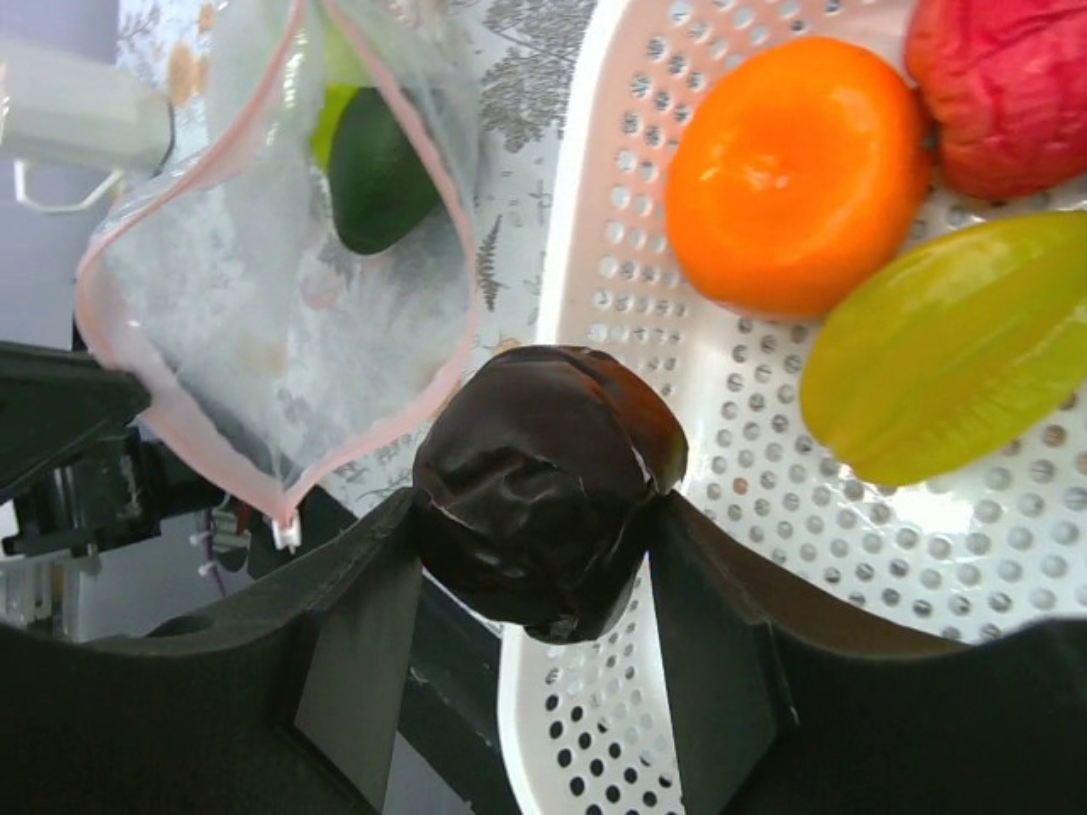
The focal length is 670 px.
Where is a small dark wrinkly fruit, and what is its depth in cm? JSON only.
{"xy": [546, 462], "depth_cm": 11.8}
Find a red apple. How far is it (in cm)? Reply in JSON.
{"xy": [997, 67], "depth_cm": 15.7}
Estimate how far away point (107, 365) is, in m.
0.207
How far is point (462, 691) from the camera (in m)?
0.405
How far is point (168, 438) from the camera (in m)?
0.230
